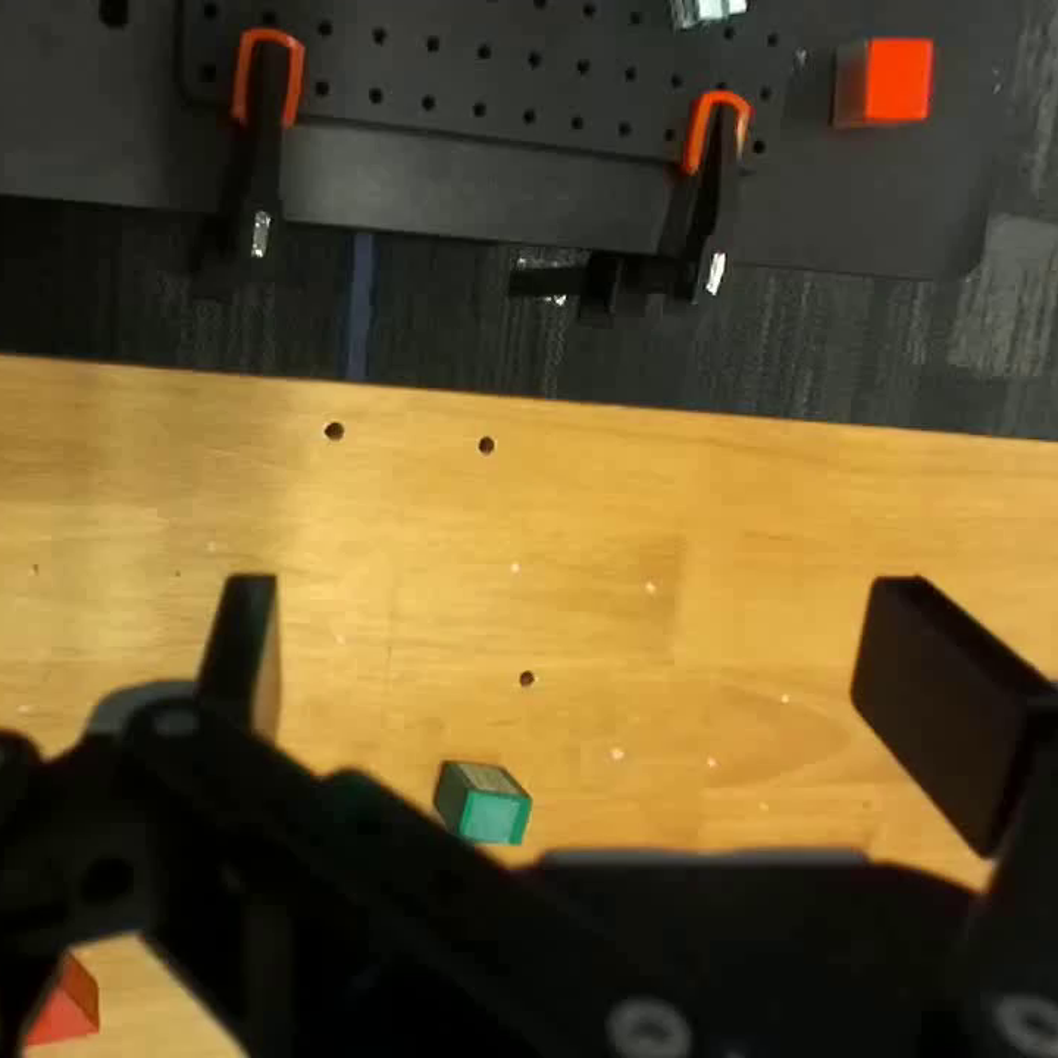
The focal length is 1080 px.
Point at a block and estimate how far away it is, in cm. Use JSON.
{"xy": [481, 803], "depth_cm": 56.9}
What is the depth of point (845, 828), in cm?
65.9
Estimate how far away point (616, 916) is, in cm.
8.7
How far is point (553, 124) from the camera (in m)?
0.523
